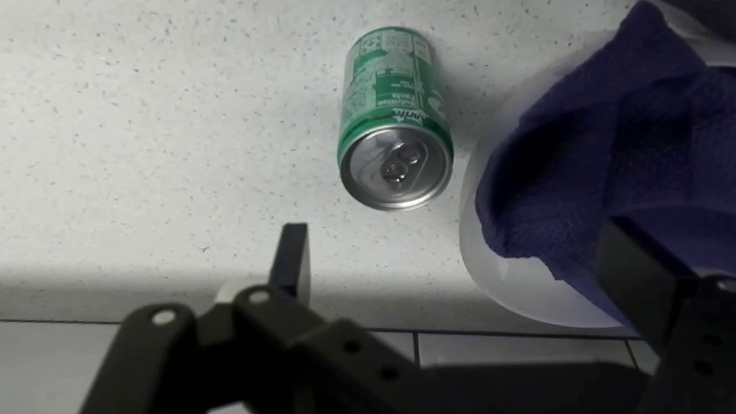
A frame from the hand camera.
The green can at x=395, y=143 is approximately 5.0 cm in width.
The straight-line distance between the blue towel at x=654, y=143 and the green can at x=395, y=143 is 16.5 cm.
